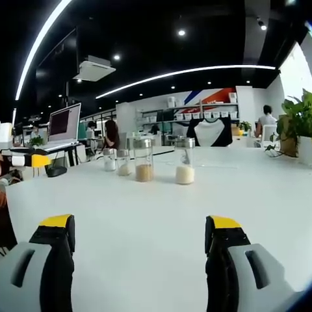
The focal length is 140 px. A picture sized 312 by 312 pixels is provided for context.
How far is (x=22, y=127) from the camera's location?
3.500m

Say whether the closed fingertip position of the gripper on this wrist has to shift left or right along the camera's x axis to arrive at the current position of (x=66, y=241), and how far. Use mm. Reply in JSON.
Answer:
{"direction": "left", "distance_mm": 54}

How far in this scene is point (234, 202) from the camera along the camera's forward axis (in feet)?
0.788

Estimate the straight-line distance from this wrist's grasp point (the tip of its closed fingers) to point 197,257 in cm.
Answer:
8.9

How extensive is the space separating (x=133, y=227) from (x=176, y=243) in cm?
7.6

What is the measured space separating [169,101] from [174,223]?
17.941ft

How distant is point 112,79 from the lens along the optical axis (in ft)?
12.772

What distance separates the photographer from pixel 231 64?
8.649 ft

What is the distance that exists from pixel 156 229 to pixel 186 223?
1.96 inches

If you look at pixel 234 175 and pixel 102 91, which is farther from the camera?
pixel 102 91

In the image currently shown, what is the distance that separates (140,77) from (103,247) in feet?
15.908

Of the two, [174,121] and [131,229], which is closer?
[131,229]

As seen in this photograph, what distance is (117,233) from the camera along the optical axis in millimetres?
179

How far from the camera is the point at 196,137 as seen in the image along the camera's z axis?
4.118 ft

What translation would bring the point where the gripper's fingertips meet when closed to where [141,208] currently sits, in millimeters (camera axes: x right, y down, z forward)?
(-23, 48, 124)

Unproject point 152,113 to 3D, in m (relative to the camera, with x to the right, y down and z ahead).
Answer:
(-0.132, -1.820, 5.779)

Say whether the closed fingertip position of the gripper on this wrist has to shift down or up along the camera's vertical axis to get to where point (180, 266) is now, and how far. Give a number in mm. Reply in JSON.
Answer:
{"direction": "down", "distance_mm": 70}

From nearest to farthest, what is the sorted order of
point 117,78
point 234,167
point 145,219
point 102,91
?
point 145,219, point 234,167, point 117,78, point 102,91

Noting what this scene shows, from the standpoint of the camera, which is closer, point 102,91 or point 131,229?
point 131,229

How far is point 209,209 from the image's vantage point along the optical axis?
23.2cm

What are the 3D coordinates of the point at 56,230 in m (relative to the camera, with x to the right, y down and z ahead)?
(-0.066, 0.052, 0.066)

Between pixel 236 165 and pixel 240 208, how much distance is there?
1.086 ft

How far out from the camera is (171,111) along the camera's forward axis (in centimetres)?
383.3

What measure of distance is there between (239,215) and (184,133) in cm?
470.8

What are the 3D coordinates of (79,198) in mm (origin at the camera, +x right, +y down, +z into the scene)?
(-185, 106, 288)

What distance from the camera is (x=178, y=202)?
26.8cm

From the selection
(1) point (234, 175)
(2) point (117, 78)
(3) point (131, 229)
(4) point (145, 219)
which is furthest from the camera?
(2) point (117, 78)
